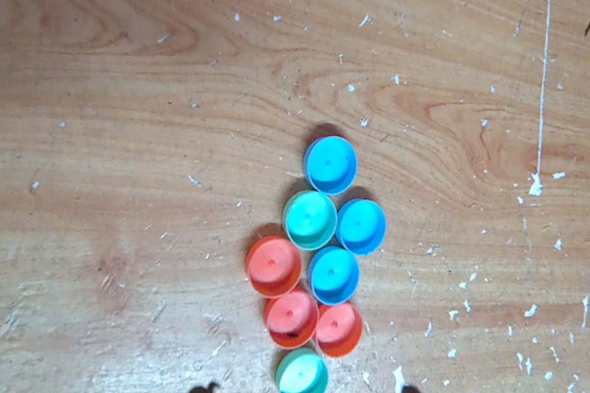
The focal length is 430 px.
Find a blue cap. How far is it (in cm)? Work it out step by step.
Location: (360, 219)
Opposite edges: (358, 254), (365, 199)
Apparent size = sqrt((365 - 358)**2 + (254 - 199)**2) = 55 px
Real size ~ 2.7 cm
Distance = focal length * real size / apparent size = 430 * 2.7 / 55 = 21.1 cm
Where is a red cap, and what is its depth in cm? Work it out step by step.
Location: (275, 261)
Opposite edges: (262, 238), (286, 293)
Apparent size = sqrt((286 - 262)**2 + (293 - 238)**2) = 60 px
Real size ~ 2.8 cm
Distance = focal length * real size / apparent size = 430 * 2.8 / 60 = 20.1 cm
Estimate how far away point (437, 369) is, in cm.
25.2
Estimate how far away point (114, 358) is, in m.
0.185
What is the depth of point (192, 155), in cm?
18.9
